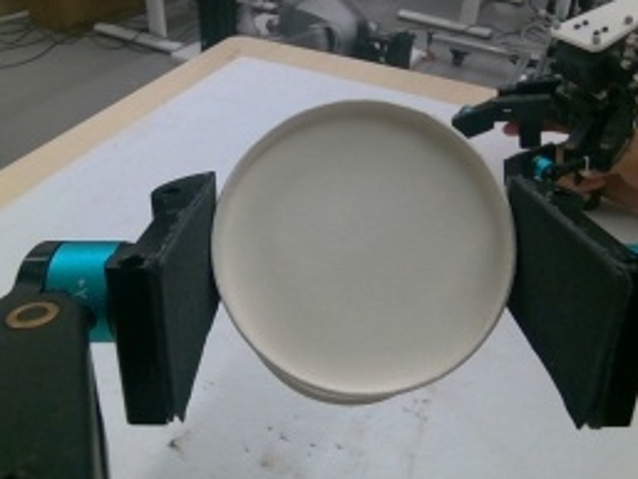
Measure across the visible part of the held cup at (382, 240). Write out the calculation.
Physical size ≈ 4.8 cm
Edges: (224, 304), (503, 192)
Size in pixels = √((503 − 224)² + (304 − 192)²) = 301 px
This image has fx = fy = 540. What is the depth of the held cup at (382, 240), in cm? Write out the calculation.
Distance from the camera = focal length × physical size / size in pixels = 540 × 4.8 / 301 = 8.6 cm
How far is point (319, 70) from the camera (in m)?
0.72
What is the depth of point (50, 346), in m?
0.06
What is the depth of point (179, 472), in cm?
27.4
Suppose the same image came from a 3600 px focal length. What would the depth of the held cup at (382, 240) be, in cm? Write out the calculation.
Distance from the camera = focal length × physical size / size in pixels = 3600 × 4.8 / 301 = 57.4 cm
